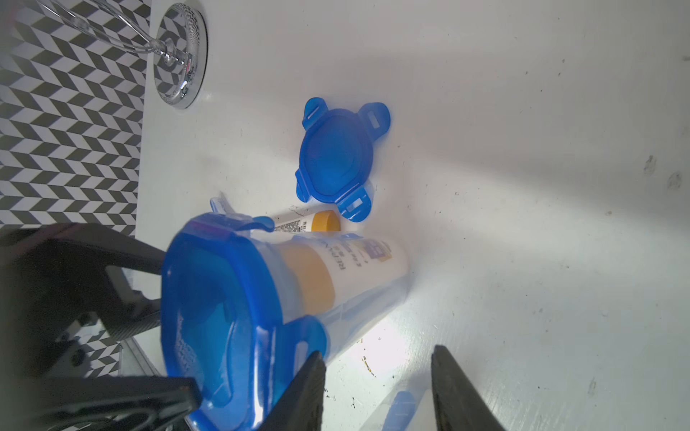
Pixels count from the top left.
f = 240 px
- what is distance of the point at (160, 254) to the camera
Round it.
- 0.14m
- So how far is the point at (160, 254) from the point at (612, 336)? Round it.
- 0.27m
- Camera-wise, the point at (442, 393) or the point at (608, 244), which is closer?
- the point at (442, 393)
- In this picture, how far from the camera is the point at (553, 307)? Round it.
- 0.16m
